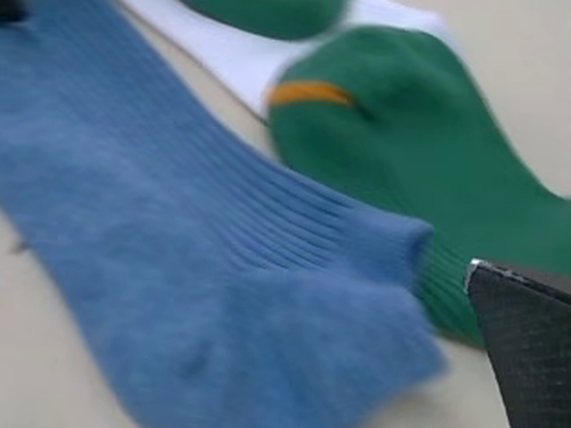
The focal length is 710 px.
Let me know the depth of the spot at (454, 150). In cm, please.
23.6 centimeters

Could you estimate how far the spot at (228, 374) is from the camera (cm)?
17.6 centimeters

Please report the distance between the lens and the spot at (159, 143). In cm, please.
21.9 centimeters

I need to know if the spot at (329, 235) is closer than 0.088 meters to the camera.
No

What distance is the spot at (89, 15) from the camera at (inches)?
9.8 inches

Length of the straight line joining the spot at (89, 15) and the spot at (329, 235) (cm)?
12.0 centimeters

